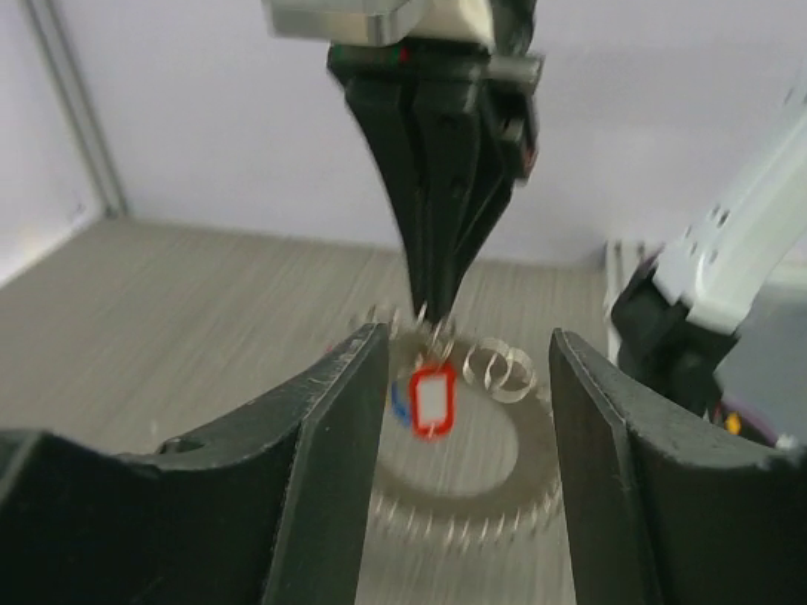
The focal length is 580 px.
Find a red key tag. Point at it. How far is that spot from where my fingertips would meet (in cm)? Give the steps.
Where the fingertips would meet: at (466, 337), depth ~ 14.9 cm
Red key tag: at (433, 383), depth ~ 28.7 cm
Ahead = object depth - fingertip depth = 28.7 - 14.9 = 13.8 cm
Right of the fingertips ~ -1.8 cm
Down from the fingertips ~ 3.8 cm
Total distance = sqrt(ahead**2 + right**2 + down**2) = sqrt(13.8**2 + (-1.8)**2 + 3.8**2) = 14.4 cm
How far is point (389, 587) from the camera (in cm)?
39.8
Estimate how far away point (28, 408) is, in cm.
52.6
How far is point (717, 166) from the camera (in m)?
0.697
